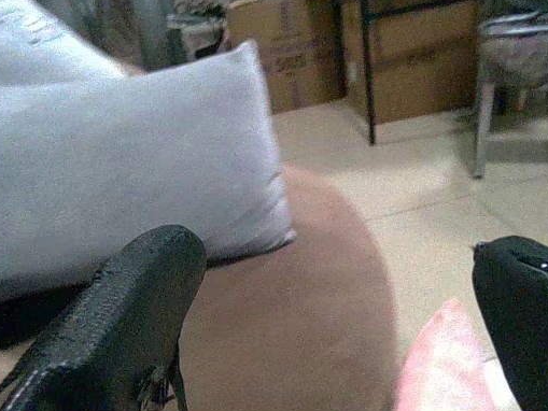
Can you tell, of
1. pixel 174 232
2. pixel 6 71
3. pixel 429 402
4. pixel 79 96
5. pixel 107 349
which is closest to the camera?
pixel 107 349

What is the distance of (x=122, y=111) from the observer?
19.07 inches

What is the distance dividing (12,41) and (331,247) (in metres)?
0.517

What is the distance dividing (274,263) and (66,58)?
43.0 cm

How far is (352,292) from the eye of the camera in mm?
487

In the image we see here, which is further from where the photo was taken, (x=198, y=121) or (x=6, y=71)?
(x=6, y=71)

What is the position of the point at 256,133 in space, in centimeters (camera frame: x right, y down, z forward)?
(-2.0, -8.4, 52.6)

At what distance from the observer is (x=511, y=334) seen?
81mm

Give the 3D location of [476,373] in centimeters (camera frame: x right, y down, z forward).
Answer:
(20.1, 16.7, 42.0)

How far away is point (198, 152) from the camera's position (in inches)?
19.33

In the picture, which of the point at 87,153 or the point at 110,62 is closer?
the point at 87,153

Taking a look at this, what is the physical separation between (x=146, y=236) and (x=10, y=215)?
0.431 m

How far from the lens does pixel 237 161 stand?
19.87 inches

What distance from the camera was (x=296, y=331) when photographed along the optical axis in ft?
1.436

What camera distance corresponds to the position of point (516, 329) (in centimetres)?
8.0

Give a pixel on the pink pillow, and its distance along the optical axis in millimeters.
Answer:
[443, 402], 390 millimeters

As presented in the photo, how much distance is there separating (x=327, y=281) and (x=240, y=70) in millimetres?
269

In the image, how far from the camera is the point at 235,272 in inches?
20.27
